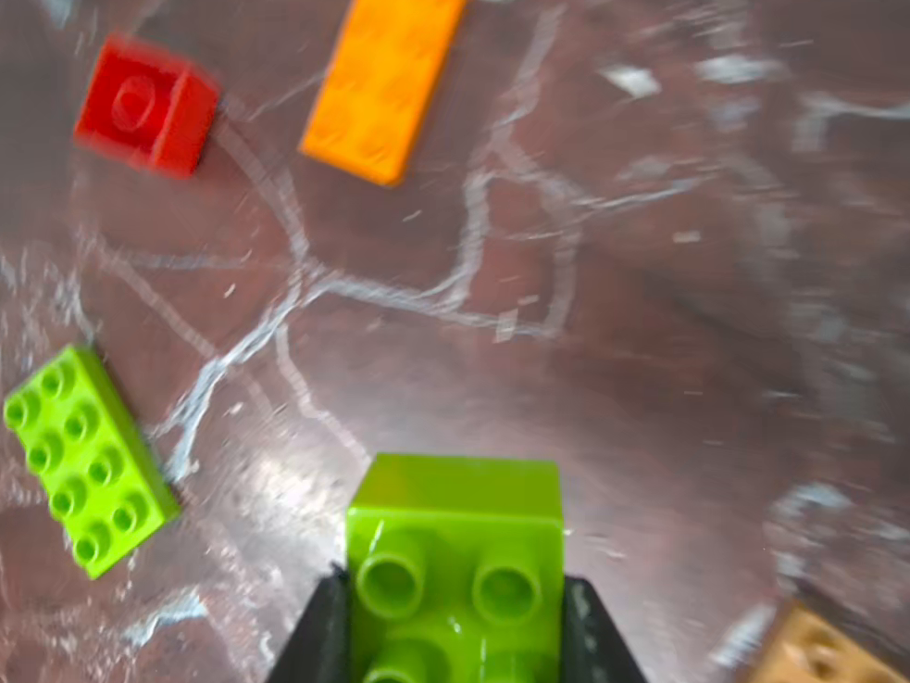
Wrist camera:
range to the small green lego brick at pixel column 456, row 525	88 mm.
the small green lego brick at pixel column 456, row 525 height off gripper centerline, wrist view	16 mm up.
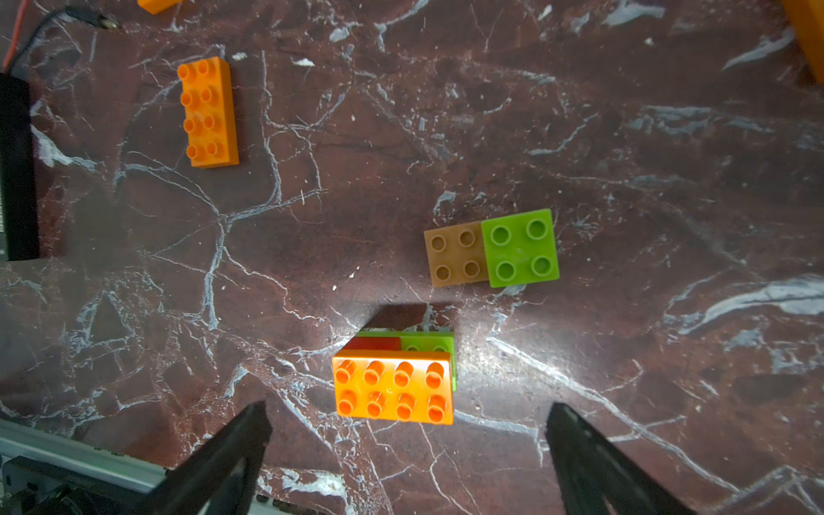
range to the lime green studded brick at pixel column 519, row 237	139 mm.
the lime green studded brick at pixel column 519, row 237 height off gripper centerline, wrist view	32 mm up.
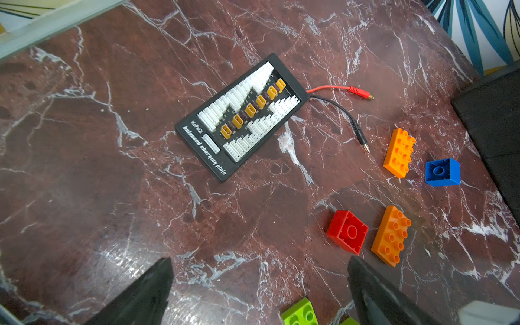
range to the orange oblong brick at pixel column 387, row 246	219 mm.
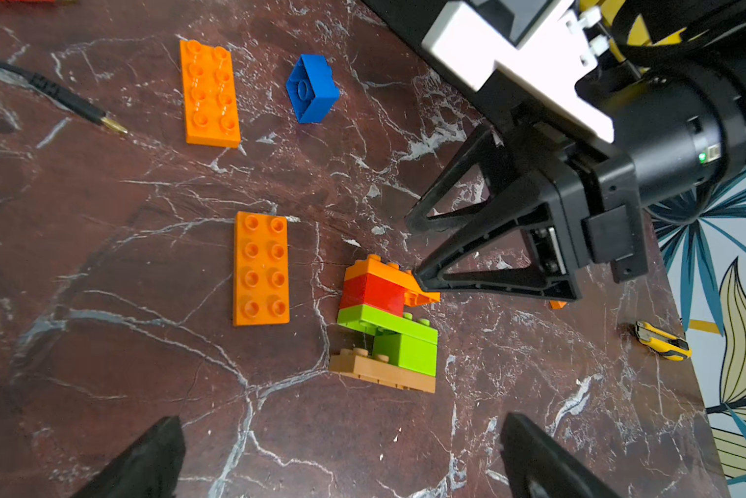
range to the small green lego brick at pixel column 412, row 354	223 mm.
